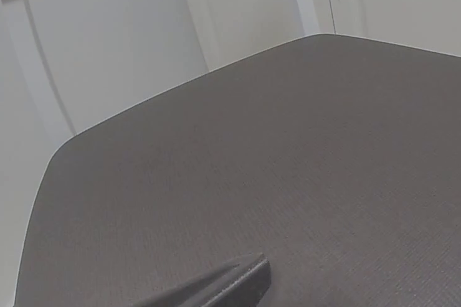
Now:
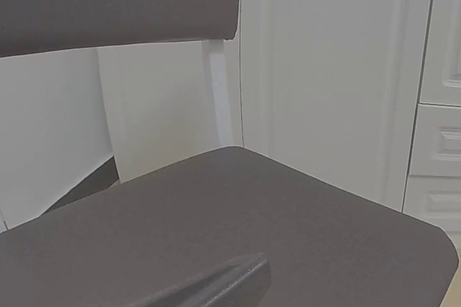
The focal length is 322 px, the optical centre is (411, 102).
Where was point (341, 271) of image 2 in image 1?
[446, 129]
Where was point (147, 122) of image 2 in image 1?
[242, 48]
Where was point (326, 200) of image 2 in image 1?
[426, 64]
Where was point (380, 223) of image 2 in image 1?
out of view
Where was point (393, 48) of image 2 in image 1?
out of view
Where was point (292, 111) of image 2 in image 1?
[386, 10]
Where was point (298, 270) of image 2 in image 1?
[387, 130]
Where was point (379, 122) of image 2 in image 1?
out of view
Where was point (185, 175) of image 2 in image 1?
[265, 62]
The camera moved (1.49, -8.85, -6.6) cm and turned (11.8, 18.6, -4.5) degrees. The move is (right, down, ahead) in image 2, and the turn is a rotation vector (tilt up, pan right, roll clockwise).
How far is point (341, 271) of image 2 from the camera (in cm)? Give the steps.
Match in image 1: (446, 129)
Lens distortion: too large to triangulate
Estimated depth ≈ 25.4 cm
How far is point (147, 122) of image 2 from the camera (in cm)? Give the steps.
Match in image 1: (242, 48)
Lens distortion: too large to triangulate
Estimated depth ≈ 65.5 cm
